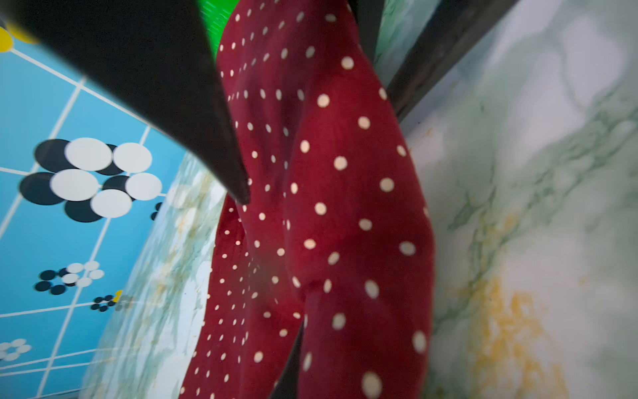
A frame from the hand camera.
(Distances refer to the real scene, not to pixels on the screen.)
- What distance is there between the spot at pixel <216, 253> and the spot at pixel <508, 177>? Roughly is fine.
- approx 193 mm
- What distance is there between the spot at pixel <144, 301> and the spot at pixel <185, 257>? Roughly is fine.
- approx 157 mm
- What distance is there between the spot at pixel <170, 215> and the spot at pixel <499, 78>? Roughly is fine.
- approx 472 mm
